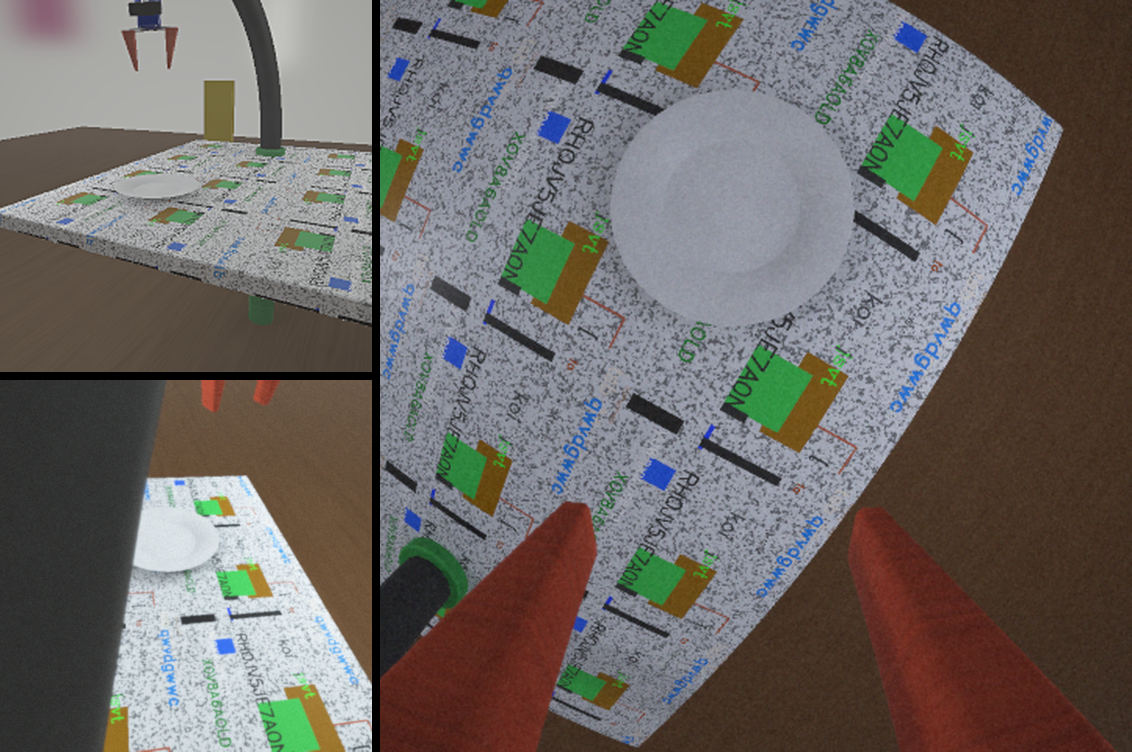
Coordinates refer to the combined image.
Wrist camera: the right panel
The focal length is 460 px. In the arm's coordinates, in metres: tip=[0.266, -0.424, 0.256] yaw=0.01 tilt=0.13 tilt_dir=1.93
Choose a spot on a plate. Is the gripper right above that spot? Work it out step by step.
Plate: at (731, 207)
Going straight down, the gripper lands at: (740, 354)
Gap right in the image ≈ -0.009 m
Gap up in the image ≈ 0.111 m
Image right, in the arm's axes = (cos(yaw), sin(yaw)) = (cos(0.01), sin(0.01)) = (1.000, 0.010)
Image up, in the arm's axes = (-sin(yaw), cos(yaw)) = (-0.010, 1.000)
Move = gap right × image right + gap up × image up = -0.009 × (1.000, 0.010) + 0.111 × (-0.010, 1.000) = (-0.010, 0.111) m
Goal = tip + move = (0.266, -0.424) + (-0.010, 0.111) = (0.256, -0.313) m
Distance to move = √((-0.010)² + 0.111²) = 0.111 m
Lined up (within 0.02 m)? 0.111 ≥ 0.02, so no
